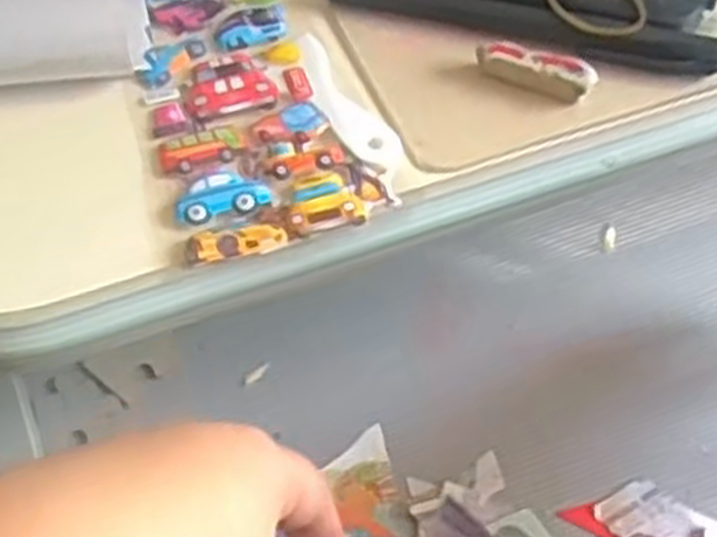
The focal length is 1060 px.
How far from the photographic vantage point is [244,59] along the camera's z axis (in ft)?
1.196

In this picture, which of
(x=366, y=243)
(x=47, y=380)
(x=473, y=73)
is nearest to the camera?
(x=366, y=243)

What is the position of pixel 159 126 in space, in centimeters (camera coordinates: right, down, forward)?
(-6.5, -4.6, 34.8)

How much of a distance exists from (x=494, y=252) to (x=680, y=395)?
0.101 metres

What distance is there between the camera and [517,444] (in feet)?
1.405

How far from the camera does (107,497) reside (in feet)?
0.736

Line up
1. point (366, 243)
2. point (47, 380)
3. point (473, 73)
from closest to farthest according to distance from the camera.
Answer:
1. point (366, 243)
2. point (473, 73)
3. point (47, 380)

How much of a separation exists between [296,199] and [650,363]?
0.645 feet

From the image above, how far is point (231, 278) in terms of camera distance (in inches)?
12.47

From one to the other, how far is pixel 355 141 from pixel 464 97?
4.2cm

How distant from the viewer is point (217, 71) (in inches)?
14.23

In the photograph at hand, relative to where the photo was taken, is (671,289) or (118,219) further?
(671,289)

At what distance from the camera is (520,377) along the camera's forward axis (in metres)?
0.446

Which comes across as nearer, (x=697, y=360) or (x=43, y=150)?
(x=43, y=150)

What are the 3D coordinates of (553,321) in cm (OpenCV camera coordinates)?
(8.4, 2.3, 46.0)

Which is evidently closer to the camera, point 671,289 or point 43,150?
point 43,150

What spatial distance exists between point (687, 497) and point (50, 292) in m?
0.256

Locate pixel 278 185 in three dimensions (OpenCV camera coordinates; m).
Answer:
(-0.025, -0.026, 0.331)

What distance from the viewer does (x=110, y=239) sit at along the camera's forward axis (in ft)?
1.060

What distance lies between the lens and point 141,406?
16.94 inches

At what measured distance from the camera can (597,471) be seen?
0.423 m

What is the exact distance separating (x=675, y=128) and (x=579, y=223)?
12.7 cm

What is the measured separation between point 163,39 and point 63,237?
0.088m
